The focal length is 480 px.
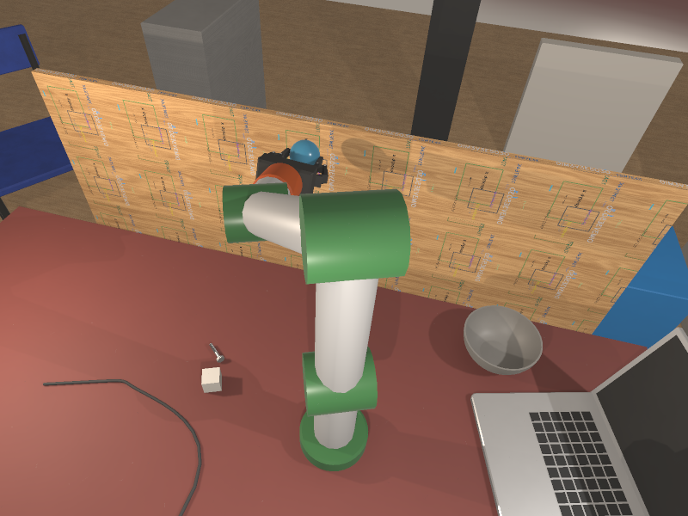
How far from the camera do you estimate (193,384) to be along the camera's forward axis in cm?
86.0

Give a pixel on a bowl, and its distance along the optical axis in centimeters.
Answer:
(502, 340), 95.5 centimeters

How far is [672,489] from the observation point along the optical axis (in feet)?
2.30

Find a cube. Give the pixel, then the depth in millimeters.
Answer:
(211, 379), 836 millimeters

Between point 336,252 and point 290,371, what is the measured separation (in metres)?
0.53

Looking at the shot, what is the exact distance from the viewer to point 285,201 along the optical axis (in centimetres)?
56.0

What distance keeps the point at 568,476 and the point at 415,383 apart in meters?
0.28

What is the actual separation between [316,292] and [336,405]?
198mm

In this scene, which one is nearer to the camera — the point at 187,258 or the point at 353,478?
the point at 353,478

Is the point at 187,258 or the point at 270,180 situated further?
the point at 187,258

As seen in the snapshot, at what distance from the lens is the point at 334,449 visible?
0.76 metres

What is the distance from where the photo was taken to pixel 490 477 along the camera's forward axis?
30.14 inches

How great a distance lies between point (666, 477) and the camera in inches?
27.99

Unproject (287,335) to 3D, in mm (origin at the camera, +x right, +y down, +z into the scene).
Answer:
(-111, 154, 943)

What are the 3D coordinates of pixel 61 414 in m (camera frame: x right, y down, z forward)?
(-0.479, 0.265, 0.810)

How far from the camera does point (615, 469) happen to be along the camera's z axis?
30.79 inches

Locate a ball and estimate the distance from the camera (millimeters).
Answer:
[304,152], 949 millimeters

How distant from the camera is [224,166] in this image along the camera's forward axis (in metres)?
1.19

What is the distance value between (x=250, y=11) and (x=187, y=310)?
168.7 centimetres
